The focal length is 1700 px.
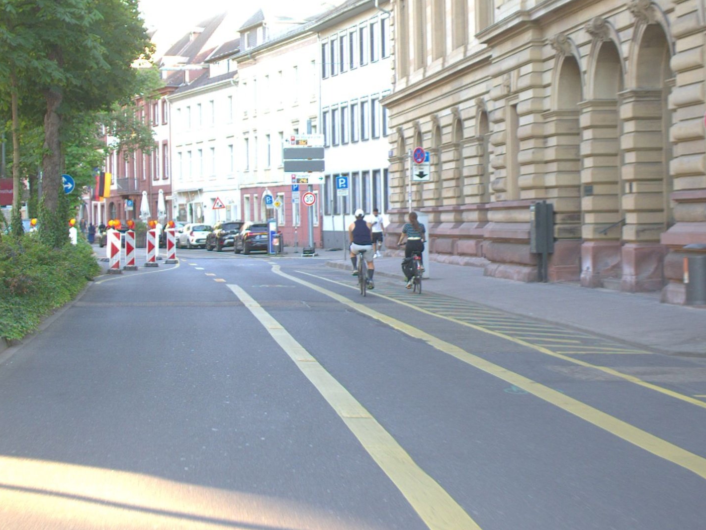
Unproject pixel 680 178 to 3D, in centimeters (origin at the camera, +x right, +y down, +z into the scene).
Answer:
(578, -152, 3014)

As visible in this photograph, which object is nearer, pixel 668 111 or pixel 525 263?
pixel 668 111

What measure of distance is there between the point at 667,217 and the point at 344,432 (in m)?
19.3

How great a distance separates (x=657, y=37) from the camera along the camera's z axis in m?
29.7

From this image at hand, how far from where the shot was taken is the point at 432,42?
5700cm

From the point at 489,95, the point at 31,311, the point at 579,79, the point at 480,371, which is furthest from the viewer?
the point at 489,95

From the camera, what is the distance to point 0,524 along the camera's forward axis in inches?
329

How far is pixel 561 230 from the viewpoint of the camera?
35.7 metres

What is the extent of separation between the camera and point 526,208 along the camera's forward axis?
38.8 m

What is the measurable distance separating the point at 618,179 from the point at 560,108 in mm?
4081

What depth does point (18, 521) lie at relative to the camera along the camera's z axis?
8404 millimetres

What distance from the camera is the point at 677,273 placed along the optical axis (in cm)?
3022

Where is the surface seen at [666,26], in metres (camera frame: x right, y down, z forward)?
(5.42, -4.09, 29.44)

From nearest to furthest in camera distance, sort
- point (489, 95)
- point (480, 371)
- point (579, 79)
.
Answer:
point (480, 371) < point (579, 79) < point (489, 95)

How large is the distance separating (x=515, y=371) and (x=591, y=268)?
19.1 metres

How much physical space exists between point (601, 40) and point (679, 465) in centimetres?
2332

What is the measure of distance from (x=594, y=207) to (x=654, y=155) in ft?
18.5

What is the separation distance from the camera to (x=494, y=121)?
1846 inches

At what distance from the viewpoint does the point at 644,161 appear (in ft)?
100

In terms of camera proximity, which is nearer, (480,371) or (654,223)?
(480,371)

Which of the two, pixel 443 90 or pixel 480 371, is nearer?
pixel 480 371

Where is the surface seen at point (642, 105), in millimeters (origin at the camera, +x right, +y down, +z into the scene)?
(5172, -2826, 30465)

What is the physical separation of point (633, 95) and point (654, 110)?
2.81 metres
